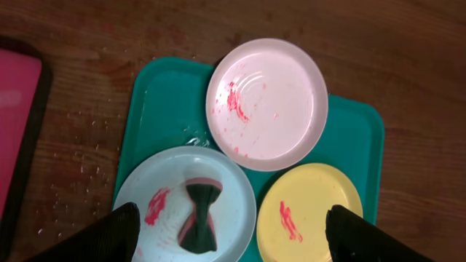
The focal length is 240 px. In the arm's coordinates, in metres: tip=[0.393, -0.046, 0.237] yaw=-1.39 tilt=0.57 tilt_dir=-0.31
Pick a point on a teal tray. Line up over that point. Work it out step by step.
Teal tray: pixel (167, 121)
Where the gripper would land: (182, 162)
Offset right in the picture ≈ -0.020 m
Offset up in the picture ≈ 0.058 m
Picture right, in the arm's axes = (cos(yaw), sin(yaw)) = (cos(-1.39), sin(-1.39)) = (0.180, -0.984)
Picture up, in the arm's axes = (-sin(yaw), cos(yaw)) = (0.984, 0.180)
Move = offset right * picture right + offset up * picture up = -0.020 * (0.180, -0.984) + 0.058 * (0.984, 0.180) = (0.053, 0.030) m
New position = tip + move = (0.393, -0.046) + (0.053, 0.030) = (0.446, -0.016) m
Length of the move = sqrt(0.053^2 + 0.030^2) = 0.061 m
Lined up before the move (within 0.02 m)? 0.061 >= 0.02, so no
